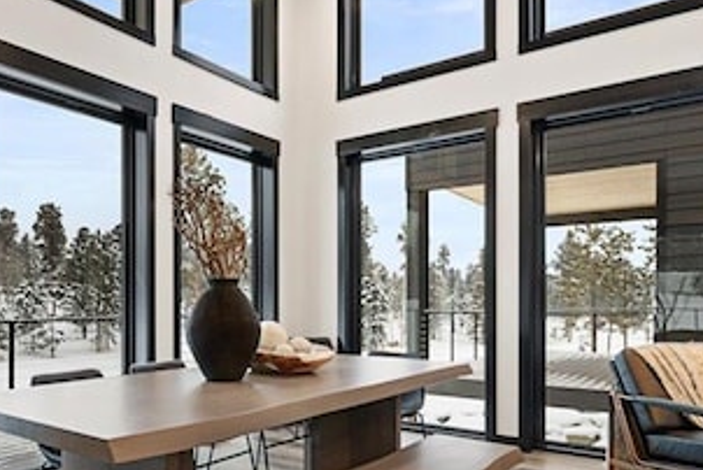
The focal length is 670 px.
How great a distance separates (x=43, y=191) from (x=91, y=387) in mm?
1912

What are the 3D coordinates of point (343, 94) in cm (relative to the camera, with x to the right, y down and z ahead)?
(-12, -117, 595)

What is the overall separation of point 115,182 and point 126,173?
0.12 metres

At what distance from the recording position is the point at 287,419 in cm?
206

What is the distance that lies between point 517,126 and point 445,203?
0.76m

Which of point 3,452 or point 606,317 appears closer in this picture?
point 3,452

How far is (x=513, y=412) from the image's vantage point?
498 cm

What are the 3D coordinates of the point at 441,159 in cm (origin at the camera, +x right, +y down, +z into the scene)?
(64, -56, 558)

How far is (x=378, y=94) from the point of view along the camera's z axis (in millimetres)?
5785

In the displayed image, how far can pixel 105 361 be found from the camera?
4.21 metres

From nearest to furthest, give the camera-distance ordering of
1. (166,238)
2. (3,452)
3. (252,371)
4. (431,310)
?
(252,371) < (3,452) < (166,238) < (431,310)

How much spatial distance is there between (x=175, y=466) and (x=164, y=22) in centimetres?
368

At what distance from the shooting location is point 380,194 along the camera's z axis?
19.2ft

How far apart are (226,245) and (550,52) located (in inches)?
132

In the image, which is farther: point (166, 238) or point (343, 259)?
point (343, 259)

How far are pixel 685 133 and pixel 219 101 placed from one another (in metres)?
3.12

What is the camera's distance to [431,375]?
9.96 feet

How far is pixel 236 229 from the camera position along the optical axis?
261 cm

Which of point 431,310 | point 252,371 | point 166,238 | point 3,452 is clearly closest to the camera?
point 252,371

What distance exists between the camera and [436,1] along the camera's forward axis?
18.8 feet

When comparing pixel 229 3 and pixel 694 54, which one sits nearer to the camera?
pixel 694 54

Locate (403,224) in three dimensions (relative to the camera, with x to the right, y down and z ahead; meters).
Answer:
(0.38, -0.06, 5.69)

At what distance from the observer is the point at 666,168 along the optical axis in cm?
484
